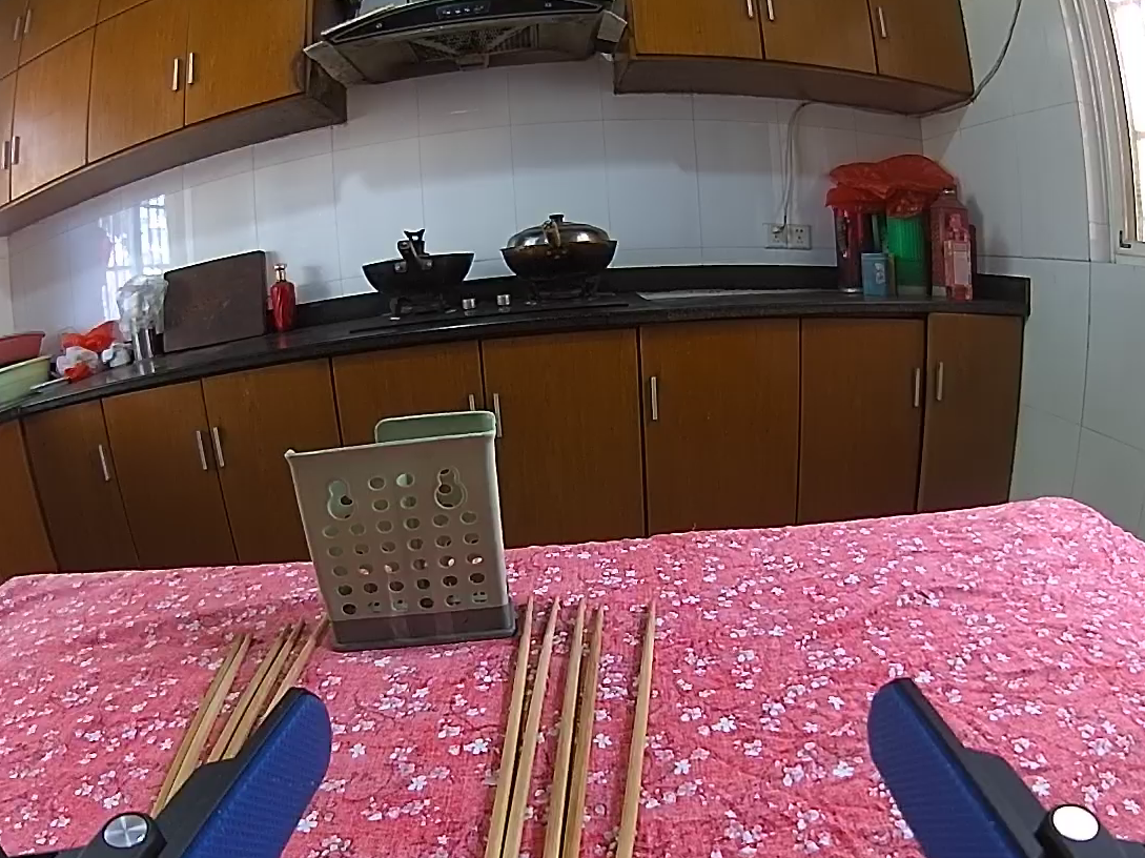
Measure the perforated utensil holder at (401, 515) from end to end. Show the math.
Real span ≈ 15.6 cm
Opposite edges: (388, 418), (412, 644)
Apparent span = √((412 − 388)² + (644 − 418)²) = 227 px
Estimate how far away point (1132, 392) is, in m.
1.20
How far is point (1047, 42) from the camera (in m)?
1.13
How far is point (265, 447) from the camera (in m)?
1.53
